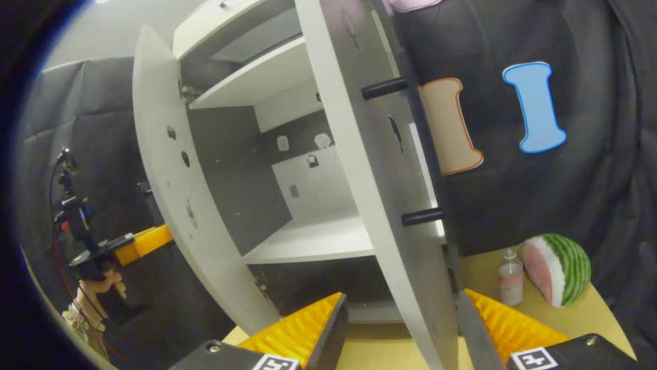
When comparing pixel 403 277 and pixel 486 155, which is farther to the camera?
pixel 486 155

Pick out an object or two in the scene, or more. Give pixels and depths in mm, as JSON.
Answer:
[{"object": "small bottle", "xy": [511, 279], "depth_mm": 372}, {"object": "shoe cabinet", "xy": [300, 169], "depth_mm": 641}, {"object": "cut watermelon", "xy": [559, 269], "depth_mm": 299}]

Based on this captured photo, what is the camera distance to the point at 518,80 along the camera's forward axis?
39.4 centimetres

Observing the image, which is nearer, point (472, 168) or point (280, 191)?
point (472, 168)

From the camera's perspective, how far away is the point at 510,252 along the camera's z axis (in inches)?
14.98

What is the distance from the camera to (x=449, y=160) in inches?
21.26

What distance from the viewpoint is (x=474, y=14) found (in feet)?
1.28

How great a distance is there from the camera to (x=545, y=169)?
432 millimetres

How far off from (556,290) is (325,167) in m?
0.60

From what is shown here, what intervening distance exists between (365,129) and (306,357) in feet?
0.44

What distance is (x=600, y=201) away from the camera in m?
0.36

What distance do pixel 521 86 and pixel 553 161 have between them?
0.721 feet

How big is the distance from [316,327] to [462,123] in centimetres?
55.2

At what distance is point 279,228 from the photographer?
639 millimetres

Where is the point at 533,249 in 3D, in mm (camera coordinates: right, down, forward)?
(444, 167, 409)

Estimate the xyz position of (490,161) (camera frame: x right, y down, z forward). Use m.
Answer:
(0.373, -0.066, 0.498)

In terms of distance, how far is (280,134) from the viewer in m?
0.63
